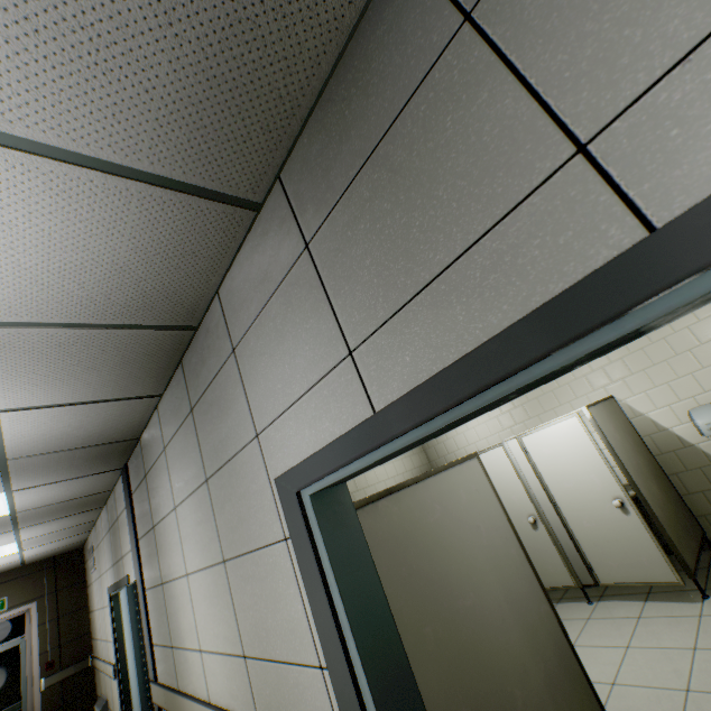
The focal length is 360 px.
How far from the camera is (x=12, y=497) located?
379cm

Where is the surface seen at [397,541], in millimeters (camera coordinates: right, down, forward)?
(201, 888, 1719)

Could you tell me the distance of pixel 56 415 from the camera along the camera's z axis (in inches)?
103

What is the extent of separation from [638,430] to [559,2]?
5383mm

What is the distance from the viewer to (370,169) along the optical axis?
114 cm

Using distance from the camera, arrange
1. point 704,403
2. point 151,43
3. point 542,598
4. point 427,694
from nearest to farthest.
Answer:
point 151,43 → point 427,694 → point 542,598 → point 704,403

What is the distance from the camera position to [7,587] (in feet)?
23.6

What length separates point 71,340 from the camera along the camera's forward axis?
6.43 ft

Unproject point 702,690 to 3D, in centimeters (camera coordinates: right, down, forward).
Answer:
(238, 230, 247)

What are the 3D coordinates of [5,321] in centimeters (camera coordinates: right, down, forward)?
(-164, -16, 168)

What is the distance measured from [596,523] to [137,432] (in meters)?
4.91

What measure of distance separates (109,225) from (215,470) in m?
1.44

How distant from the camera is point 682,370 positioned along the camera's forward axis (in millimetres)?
4336

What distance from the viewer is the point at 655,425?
454cm

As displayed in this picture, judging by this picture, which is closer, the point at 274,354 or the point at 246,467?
the point at 274,354

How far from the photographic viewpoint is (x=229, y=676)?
2132 mm

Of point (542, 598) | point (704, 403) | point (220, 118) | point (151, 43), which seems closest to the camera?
point (151, 43)

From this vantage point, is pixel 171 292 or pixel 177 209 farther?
pixel 171 292

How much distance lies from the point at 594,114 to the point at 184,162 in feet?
4.25

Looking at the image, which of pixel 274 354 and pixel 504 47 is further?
pixel 274 354

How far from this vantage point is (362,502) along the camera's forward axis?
1706 mm

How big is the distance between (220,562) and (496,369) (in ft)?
7.05

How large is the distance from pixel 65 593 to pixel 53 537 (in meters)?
2.59
